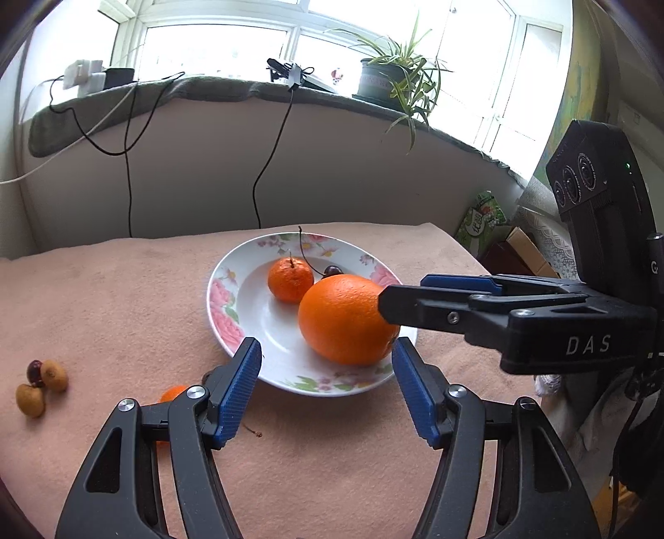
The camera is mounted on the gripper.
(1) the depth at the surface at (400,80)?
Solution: 38.9 cm, roughly.
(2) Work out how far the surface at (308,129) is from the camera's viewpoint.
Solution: The camera is 38.9 cm from the surface at (308,129).
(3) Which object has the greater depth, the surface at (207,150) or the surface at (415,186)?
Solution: I'd go with the surface at (415,186).
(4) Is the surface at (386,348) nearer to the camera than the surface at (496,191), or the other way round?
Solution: That's the surface at (386,348).
